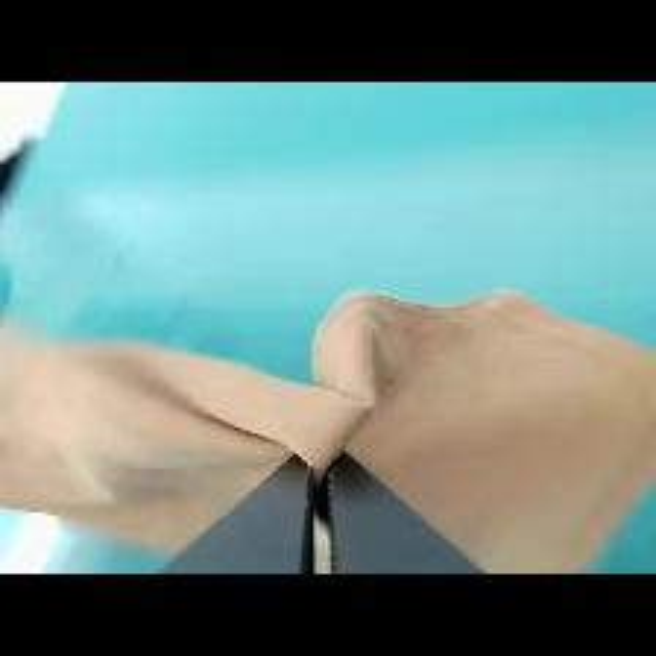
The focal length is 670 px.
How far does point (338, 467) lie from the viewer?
5.93 inches

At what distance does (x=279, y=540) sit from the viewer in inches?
4.57

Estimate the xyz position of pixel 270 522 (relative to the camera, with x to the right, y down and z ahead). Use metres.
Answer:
(-0.003, 0.029, 0.122)

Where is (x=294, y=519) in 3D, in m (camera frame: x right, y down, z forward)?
(0.002, 0.029, 0.126)

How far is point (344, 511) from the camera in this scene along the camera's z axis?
0.128 meters

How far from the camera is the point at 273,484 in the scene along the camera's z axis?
138 mm

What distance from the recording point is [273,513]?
0.126 meters

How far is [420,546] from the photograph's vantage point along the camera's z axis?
11.1 centimetres

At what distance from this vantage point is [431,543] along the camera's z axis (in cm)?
11.1

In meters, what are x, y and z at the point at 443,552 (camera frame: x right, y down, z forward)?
(0.026, 0.030, 0.108)

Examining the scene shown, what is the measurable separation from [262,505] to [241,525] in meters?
0.011

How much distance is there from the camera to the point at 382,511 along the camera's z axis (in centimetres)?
12.6

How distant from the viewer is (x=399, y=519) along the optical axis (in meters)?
0.121
